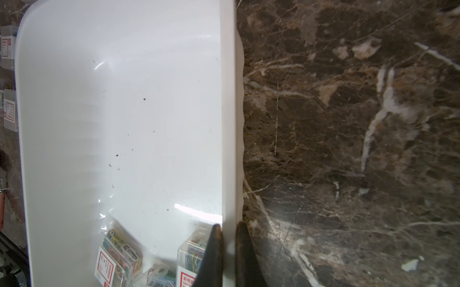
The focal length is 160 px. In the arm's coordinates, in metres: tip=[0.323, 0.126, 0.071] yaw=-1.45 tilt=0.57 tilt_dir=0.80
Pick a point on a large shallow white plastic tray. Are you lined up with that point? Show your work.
Large shallow white plastic tray: pixel (130, 106)
Where the gripper would land: (254, 197)
Gap right in the picture ≈ -0.136 m
Gap up in the picture ≈ 0.085 m
Picture right, in the arm's axes = (cos(yaw), sin(yaw)) = (cos(-1.45), sin(-1.45)) = (0.121, -0.993)
Picture up, in the arm's axes = (-sin(yaw), cos(yaw)) = (0.993, 0.121)
Move = gap right * picture right + gap up * picture up = -0.136 * (0.121, -0.993) + 0.085 * (0.993, 0.121) = (0.068, 0.145) m
New position = tip + move = (0.323, 0.126) + (0.068, 0.145) = (0.391, 0.271) m
Distance to move = sqrt(0.068^2 + 0.145^2) = 0.160 m
Lined up (within 0.02 m)? 0.160 >= 0.02, so no
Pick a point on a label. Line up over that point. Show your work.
Label: pixel (104, 273)
Where the gripper would land: (254, 197)
Gap right in the picture ≈ -0.169 m
Gap up in the picture ≈ -0.096 m
Picture right, in the arm's axes = (cos(yaw), sin(yaw)) = (cos(-1.45), sin(-1.45)) = (0.121, -0.993)
Picture up, in the arm's axes = (-sin(yaw), cos(yaw)) = (0.993, 0.121)
Move = gap right * picture right + gap up * picture up = -0.169 * (0.121, -0.993) + (-0.096) * (0.993, 0.121) = (-0.116, 0.156) m
New position = tip + move = (0.323, 0.126) + (-0.116, 0.156) = (0.207, 0.282) m
Distance to move = sqrt((-0.116)^2 + 0.156^2) = 0.194 m
Lined up already (within 0.02 m)? 0.194 >= 0.02, so no
